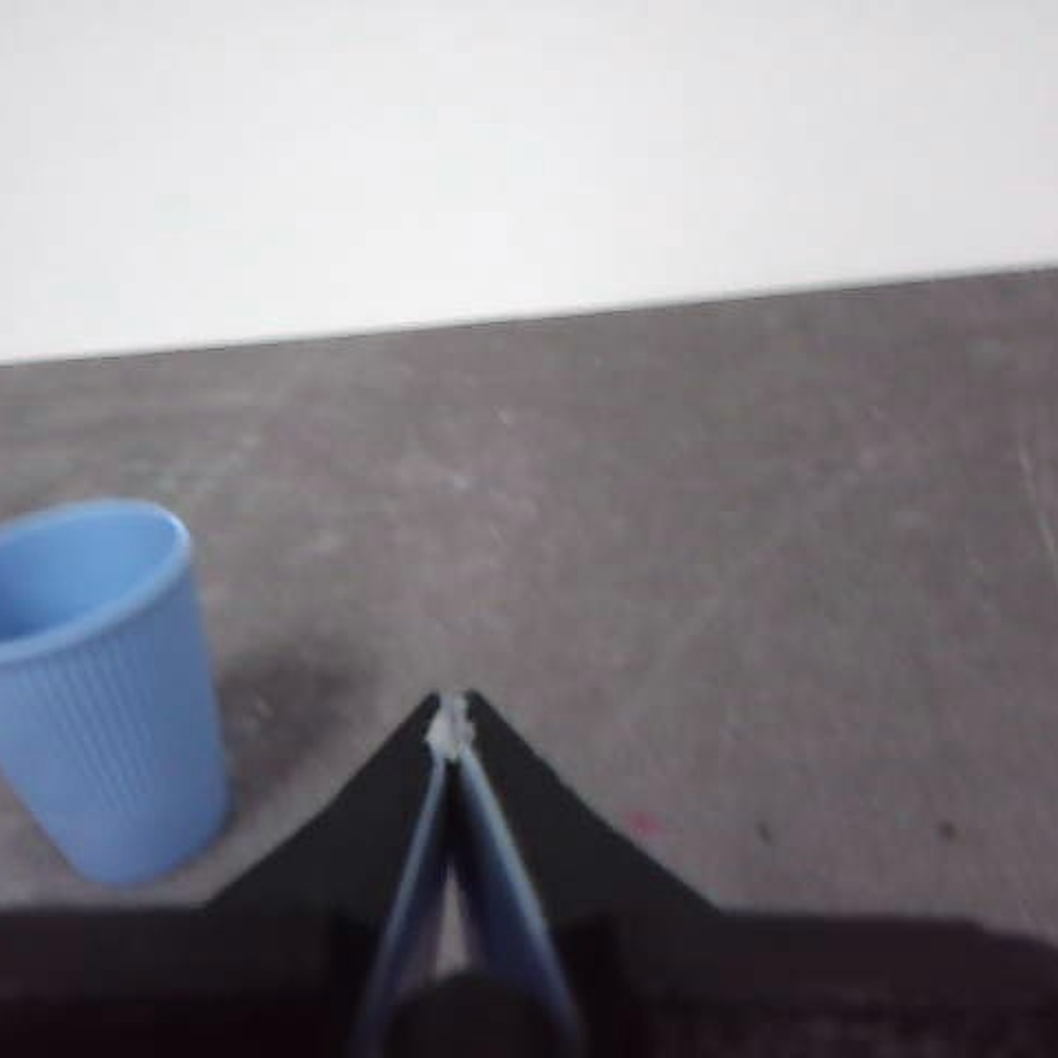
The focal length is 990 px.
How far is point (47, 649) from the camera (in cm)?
26.4
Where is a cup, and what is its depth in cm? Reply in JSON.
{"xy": [84, 682], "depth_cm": 27.6}
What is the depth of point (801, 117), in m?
0.653
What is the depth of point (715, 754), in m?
0.333
